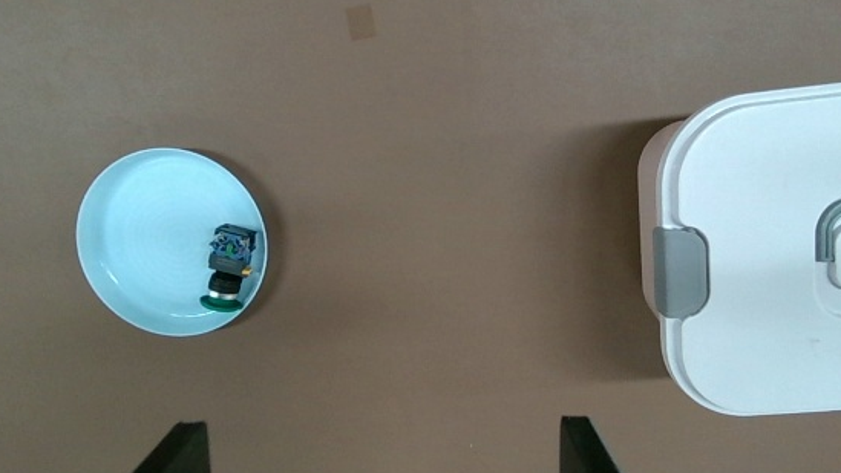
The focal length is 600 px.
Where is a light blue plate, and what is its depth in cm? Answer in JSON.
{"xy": [150, 215], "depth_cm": 57.7}
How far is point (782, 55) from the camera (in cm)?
53.2
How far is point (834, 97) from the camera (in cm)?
39.5
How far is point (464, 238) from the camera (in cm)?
57.3
